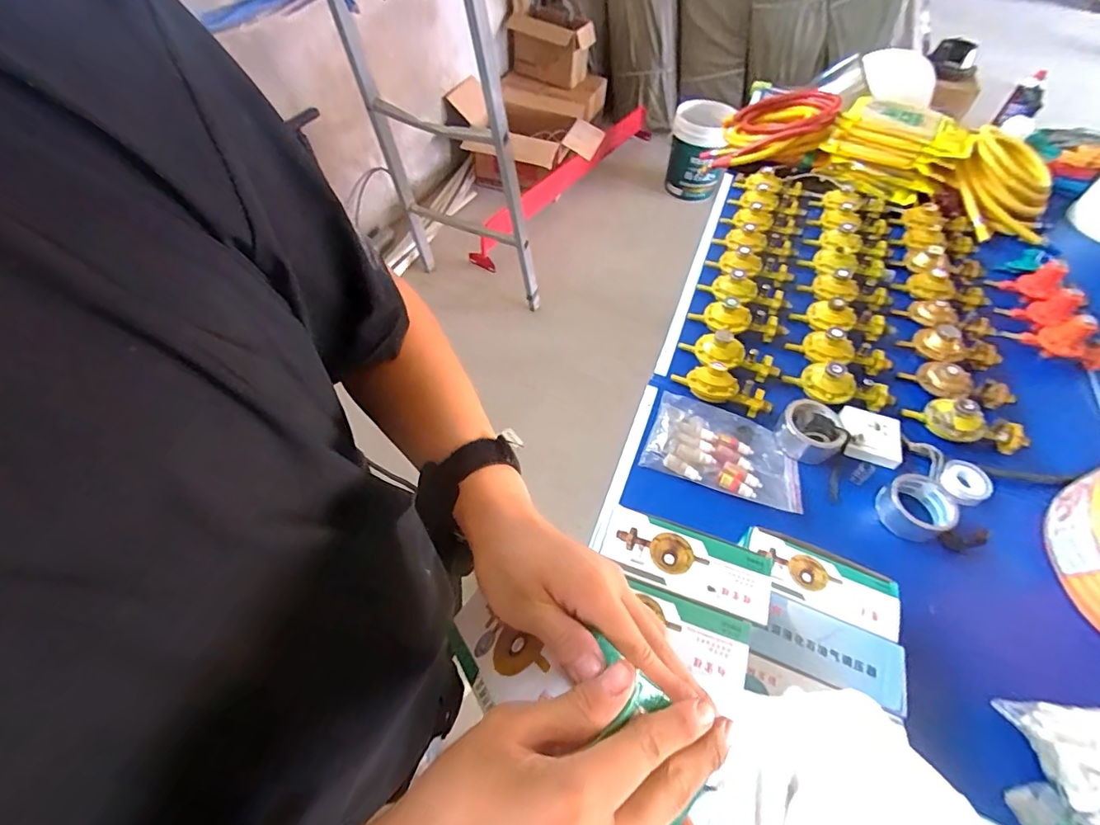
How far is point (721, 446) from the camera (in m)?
0.77
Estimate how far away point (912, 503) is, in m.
0.71
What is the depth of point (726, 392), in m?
0.81
